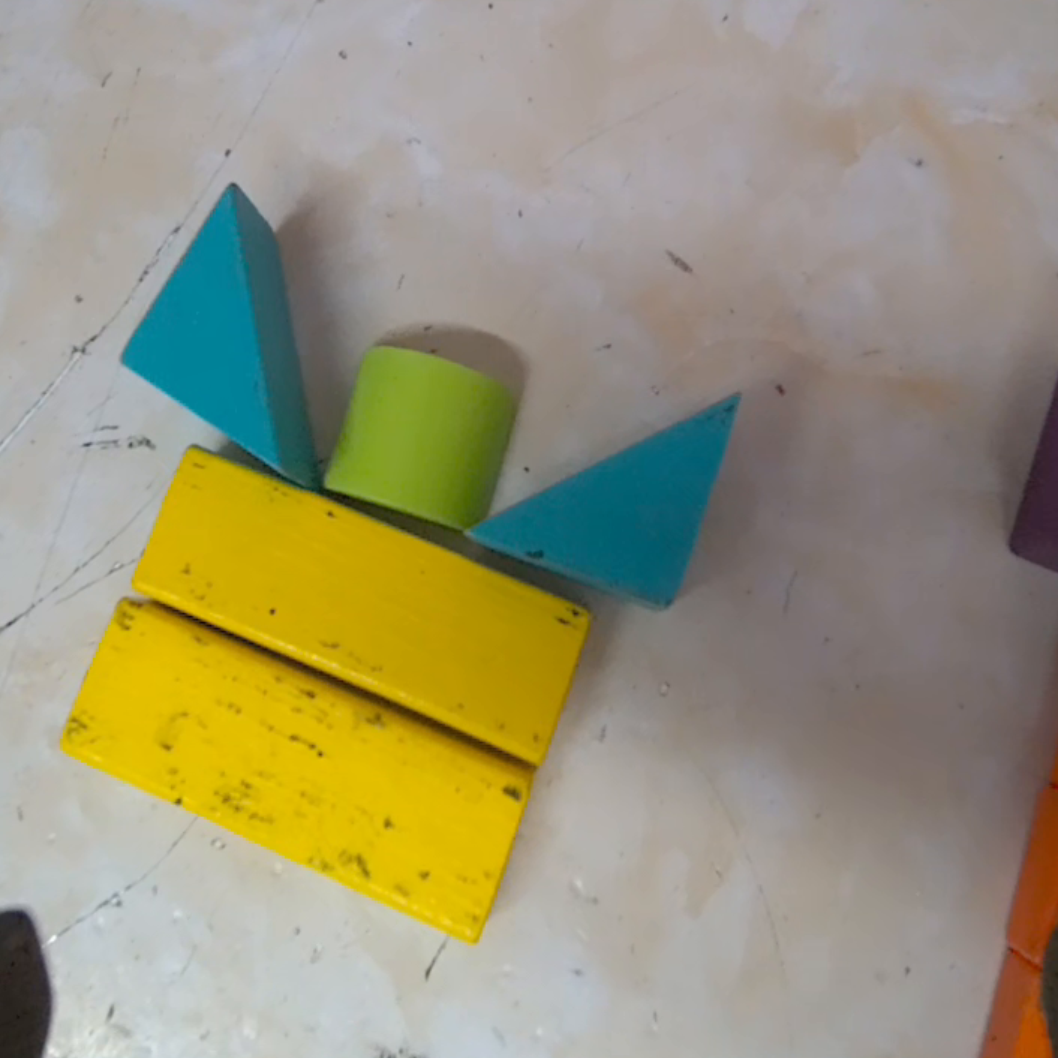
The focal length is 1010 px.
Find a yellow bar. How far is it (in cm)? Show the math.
Pixel: (321, 774)
Edges: (90, 671), (506, 858)
Size in the image = √((506 − 90)² + (858 − 671)²) = 456 px
True size ≈ 8.9 cm
Depth = focal length × true size ÷ size in the image = 1010 × 8.9 ÷ 456 = 19.7 cm
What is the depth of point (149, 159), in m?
0.238
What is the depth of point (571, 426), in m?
0.220
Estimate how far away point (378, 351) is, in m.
0.213
